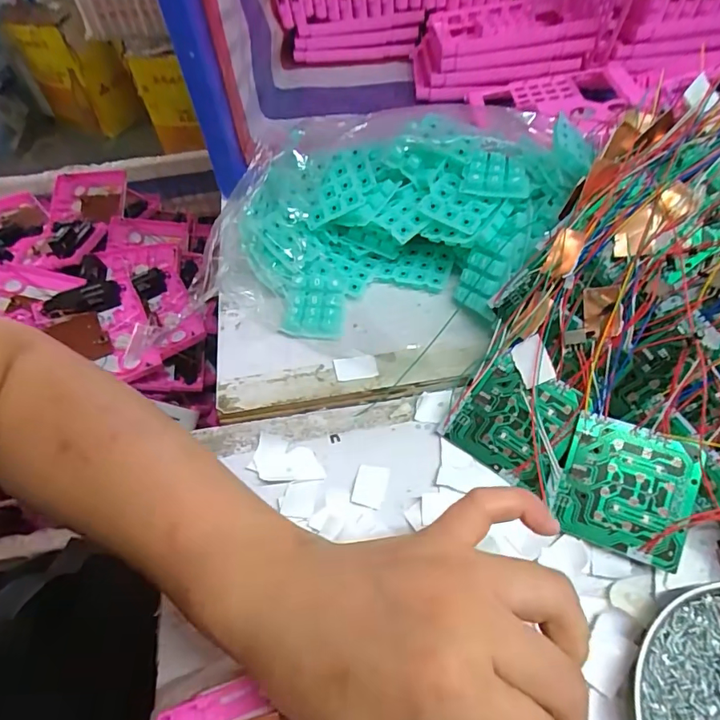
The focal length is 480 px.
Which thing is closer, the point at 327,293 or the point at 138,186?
the point at 327,293

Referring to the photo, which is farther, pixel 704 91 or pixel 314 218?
pixel 314 218

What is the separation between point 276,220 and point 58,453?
0.23m

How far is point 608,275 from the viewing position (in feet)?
0.98

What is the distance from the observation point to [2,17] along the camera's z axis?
1.62 meters

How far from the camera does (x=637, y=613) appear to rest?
25.8 centimetres

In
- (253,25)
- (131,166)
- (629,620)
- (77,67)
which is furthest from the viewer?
(77,67)

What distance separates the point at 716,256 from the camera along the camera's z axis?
0.914 ft

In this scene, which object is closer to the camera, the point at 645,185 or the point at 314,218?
the point at 645,185

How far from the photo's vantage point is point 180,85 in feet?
4.45

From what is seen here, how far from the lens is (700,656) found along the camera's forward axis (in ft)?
0.80

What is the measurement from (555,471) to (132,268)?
736 millimetres

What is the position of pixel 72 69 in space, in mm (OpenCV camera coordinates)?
(-1014, -1025, 1689)

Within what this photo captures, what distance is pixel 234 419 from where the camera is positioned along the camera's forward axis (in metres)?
0.35

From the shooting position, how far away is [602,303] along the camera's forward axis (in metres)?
0.30

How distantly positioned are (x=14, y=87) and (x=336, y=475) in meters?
2.49

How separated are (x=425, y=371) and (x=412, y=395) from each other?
20mm

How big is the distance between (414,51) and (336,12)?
0.368 feet

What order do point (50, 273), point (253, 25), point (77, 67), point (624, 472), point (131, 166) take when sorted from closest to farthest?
point (624, 472) < point (253, 25) < point (50, 273) < point (131, 166) < point (77, 67)

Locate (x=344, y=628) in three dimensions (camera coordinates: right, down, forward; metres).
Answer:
(-0.005, 0.094, 0.168)

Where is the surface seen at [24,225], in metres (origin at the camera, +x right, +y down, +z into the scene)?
(-0.655, -0.262, 0.934)

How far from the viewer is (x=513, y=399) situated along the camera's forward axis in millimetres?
316

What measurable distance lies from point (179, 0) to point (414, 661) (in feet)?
1.45
